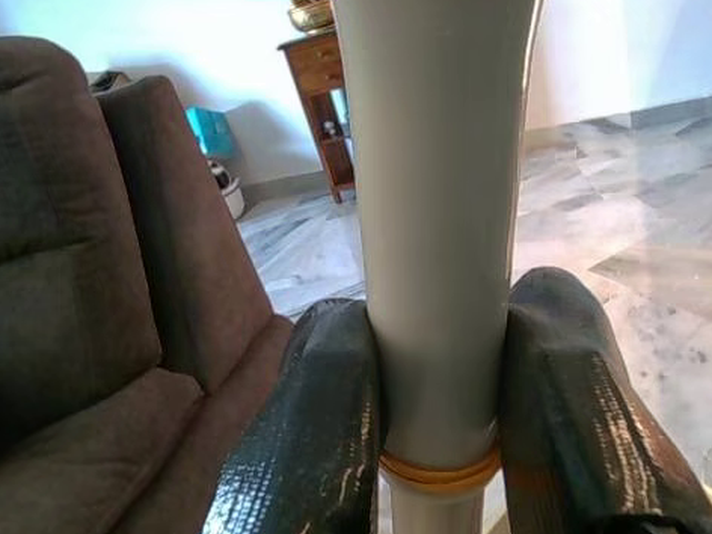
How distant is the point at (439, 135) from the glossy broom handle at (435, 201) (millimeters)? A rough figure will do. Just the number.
8
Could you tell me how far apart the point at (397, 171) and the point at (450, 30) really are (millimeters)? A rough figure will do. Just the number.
17
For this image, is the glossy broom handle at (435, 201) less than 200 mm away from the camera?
Yes
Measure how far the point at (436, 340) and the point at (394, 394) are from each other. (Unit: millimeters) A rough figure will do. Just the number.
13
